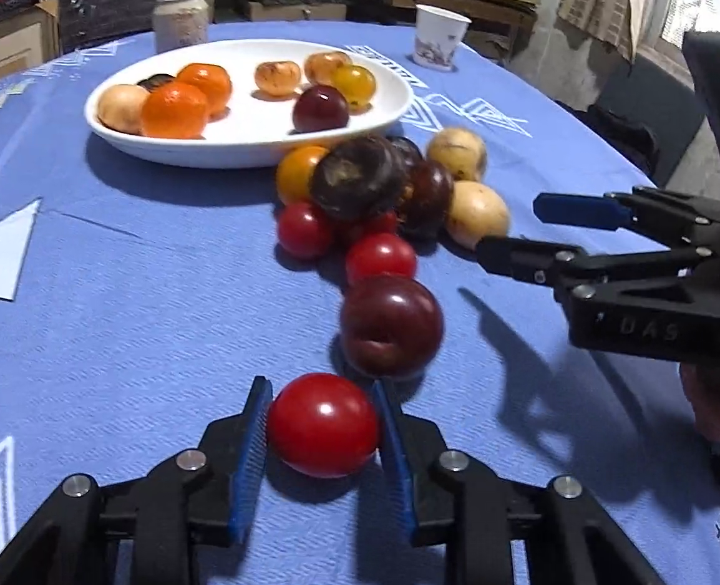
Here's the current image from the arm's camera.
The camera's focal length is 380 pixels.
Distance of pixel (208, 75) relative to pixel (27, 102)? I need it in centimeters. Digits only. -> 29.7
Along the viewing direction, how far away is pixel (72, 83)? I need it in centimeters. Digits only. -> 31.6
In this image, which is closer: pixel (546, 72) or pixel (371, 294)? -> pixel (371, 294)
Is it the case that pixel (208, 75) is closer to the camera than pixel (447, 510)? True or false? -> False.
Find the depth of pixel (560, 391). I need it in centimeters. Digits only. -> 15.9
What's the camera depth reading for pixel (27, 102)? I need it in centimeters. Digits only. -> 28.1
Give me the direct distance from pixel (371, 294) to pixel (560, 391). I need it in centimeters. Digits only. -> 10.5
